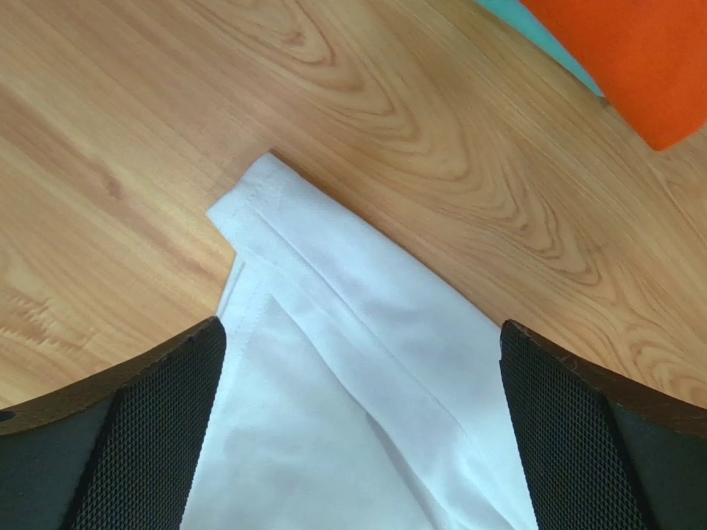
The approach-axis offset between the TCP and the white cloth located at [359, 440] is 1.0 inches.
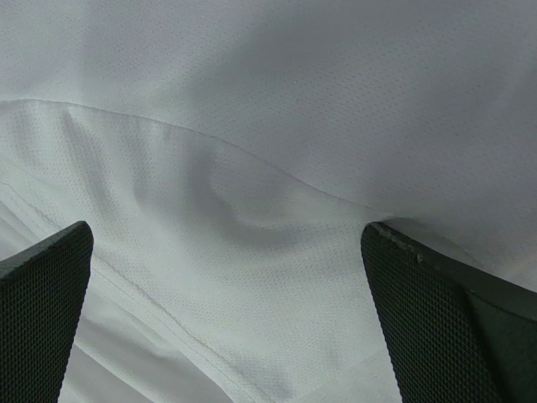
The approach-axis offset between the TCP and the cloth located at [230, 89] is 1.2 inches.
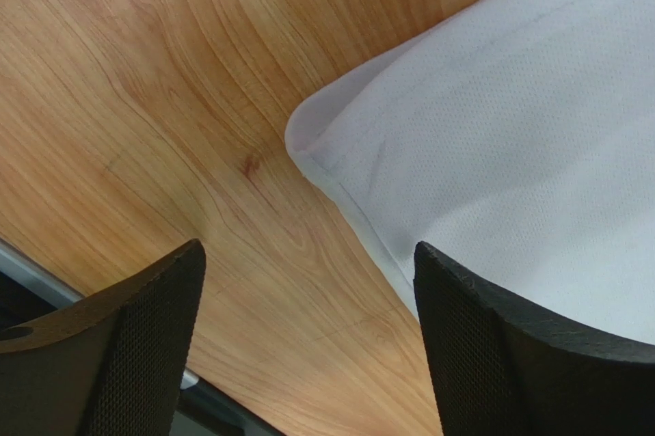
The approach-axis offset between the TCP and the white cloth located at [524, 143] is 0.9 inches.
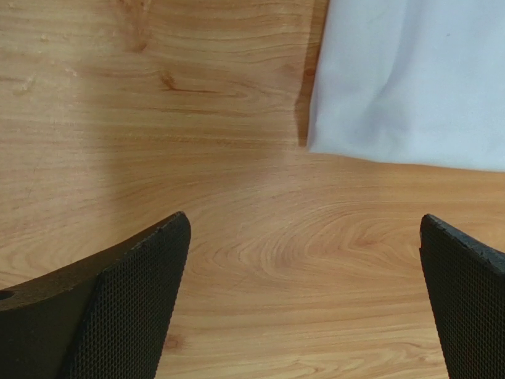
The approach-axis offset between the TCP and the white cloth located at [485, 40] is 4.7 inches.
